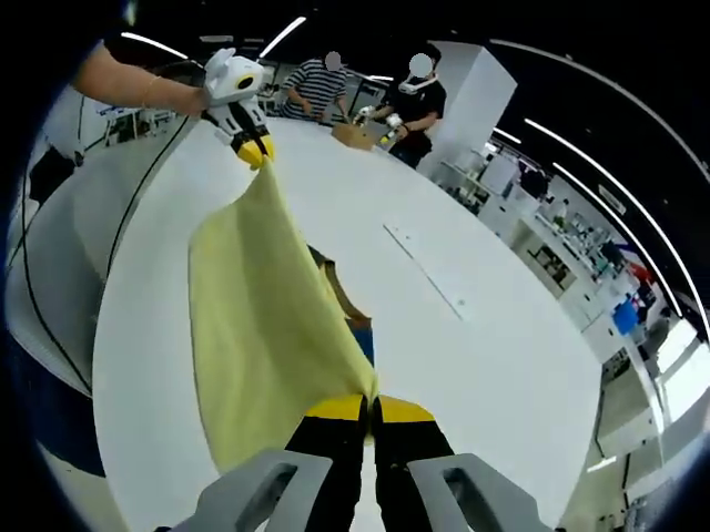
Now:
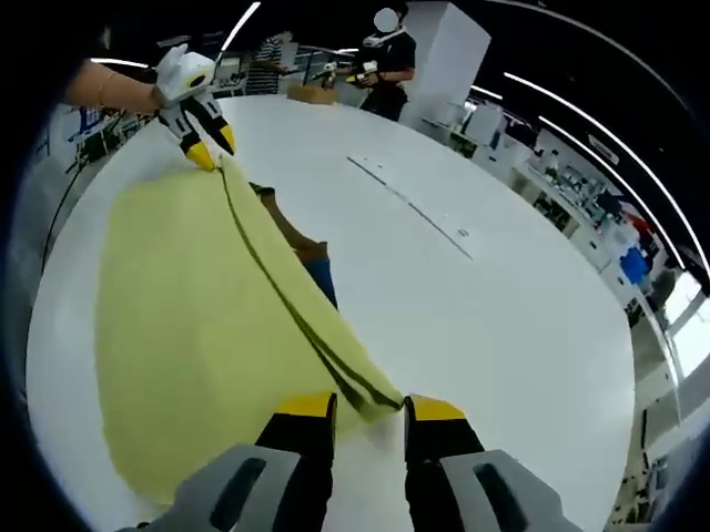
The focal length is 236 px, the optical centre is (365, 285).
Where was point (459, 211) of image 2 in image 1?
[463, 282]
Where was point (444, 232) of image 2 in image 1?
[449, 302]
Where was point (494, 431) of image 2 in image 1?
[464, 427]
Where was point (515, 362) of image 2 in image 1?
[482, 392]
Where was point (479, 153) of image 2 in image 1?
[491, 202]
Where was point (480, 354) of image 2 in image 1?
[461, 384]
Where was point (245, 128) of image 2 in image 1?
[296, 173]
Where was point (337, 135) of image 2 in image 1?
[374, 196]
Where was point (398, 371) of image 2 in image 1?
[416, 388]
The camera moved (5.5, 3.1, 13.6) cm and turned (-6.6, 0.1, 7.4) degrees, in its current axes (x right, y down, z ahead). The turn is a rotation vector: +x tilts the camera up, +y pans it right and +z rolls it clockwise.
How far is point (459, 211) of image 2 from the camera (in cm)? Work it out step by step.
Match in image 1: (463, 282)
Lens distortion: too large to triangulate
Depth: about 35.1 cm
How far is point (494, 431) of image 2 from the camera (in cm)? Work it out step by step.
Match in image 1: (464, 427)
Lens distortion: too large to triangulate
Depth: about 12.7 cm
